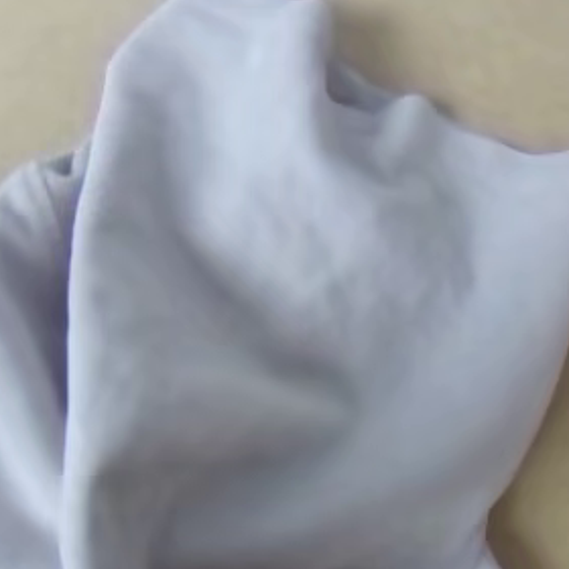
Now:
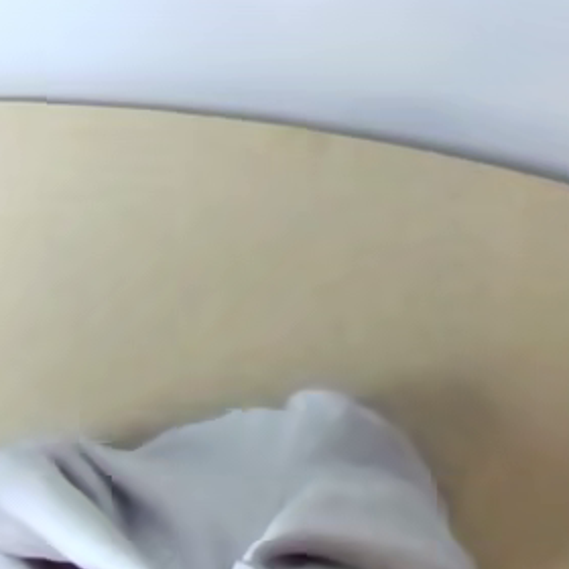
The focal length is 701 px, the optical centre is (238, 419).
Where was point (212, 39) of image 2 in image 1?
out of view
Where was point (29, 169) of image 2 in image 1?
out of view
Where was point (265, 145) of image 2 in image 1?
out of view
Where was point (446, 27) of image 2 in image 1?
out of view
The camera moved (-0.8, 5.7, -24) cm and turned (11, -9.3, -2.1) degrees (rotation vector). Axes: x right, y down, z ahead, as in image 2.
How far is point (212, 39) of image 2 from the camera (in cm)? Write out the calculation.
Same point in image 1: out of view, so can't triangulate
Depth ≈ 47.3 cm
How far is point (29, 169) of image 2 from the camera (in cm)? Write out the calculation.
Same point in image 1: out of view, so can't triangulate
Depth ≈ 53.8 cm
